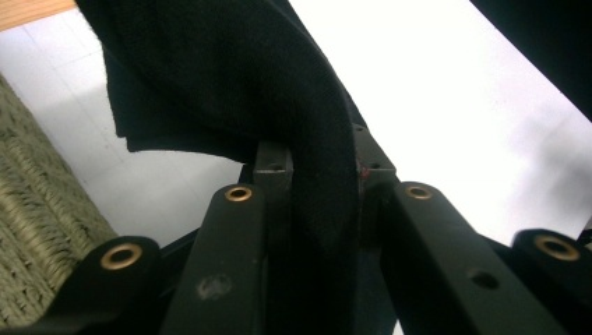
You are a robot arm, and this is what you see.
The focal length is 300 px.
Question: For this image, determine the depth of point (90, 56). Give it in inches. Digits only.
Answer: 10.4

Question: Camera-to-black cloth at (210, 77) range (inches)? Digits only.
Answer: 3.8

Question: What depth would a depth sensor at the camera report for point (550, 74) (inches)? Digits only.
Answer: 16.6

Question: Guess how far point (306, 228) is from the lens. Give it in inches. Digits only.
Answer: 3.4

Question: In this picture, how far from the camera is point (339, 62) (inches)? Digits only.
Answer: 13.2

